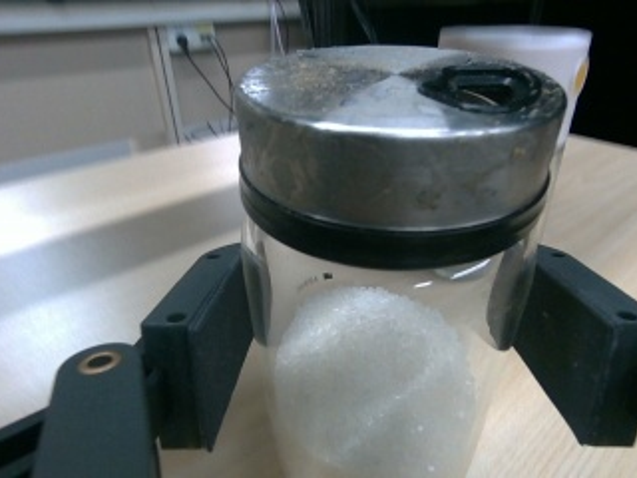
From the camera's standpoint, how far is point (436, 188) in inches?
2.36

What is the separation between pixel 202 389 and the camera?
0.077 meters

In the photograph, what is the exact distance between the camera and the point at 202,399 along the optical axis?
0.252ft

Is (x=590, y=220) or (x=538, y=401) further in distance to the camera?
(x=590, y=220)

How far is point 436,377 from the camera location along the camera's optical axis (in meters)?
0.078

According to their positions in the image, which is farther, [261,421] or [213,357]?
[261,421]

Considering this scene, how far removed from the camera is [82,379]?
2.58 inches

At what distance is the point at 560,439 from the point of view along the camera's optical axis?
0.184 meters

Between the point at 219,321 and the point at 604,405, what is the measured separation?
0.238 ft

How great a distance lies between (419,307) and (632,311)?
38 millimetres

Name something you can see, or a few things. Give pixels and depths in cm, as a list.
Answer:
- jar [393,247]: 6.4 cm

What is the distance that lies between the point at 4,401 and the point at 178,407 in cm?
19.9

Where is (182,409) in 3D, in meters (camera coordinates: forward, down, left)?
(0.077, 0.030, 0.024)

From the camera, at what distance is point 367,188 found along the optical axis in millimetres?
61

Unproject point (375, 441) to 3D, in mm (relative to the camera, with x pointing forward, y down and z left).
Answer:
(83, 39, -11)

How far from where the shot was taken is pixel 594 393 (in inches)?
2.94

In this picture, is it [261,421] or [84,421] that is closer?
[84,421]

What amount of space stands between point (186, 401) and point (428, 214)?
5.2cm
